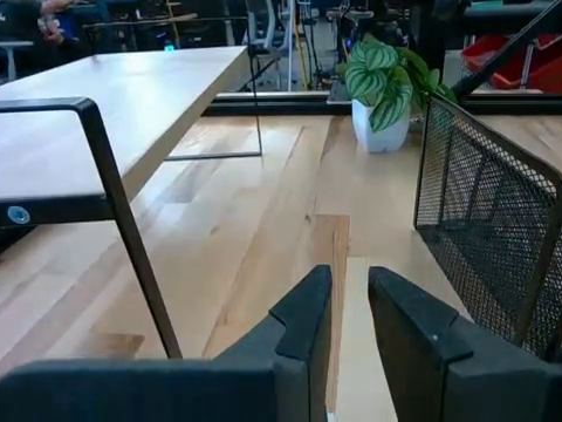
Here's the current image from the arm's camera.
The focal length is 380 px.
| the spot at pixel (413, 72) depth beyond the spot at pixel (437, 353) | 16.1 inches |
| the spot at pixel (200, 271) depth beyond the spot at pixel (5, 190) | 5.9 inches |
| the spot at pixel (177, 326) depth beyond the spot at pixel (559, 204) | 4.0 inches |
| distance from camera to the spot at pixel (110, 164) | 5.8 inches |
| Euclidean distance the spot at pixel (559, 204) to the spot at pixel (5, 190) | 9.5 inches |
